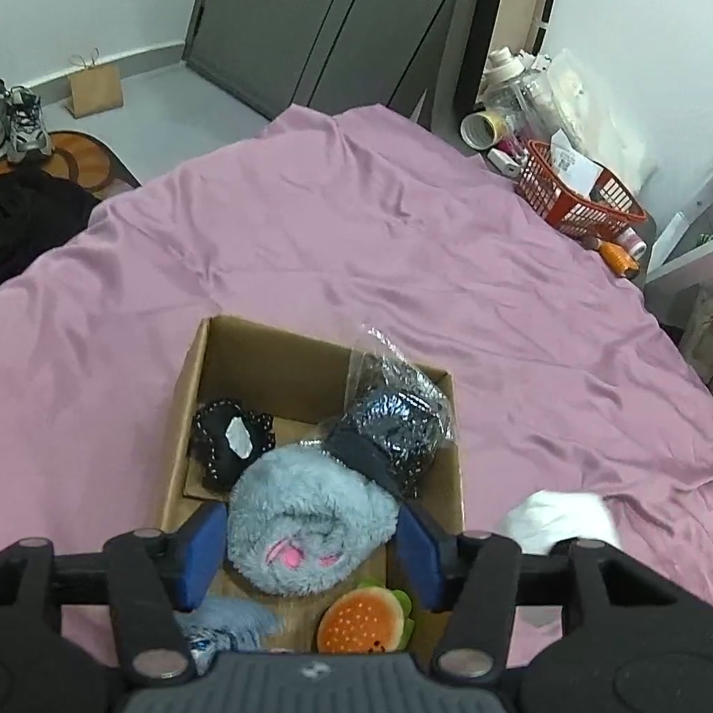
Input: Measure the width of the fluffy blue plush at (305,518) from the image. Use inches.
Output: 3.3
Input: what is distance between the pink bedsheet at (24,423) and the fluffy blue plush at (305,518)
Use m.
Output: 0.191
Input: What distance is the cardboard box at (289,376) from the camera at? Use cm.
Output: 32.3
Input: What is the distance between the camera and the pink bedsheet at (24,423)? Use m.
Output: 0.302
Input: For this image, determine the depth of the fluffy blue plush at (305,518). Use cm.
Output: 27.6
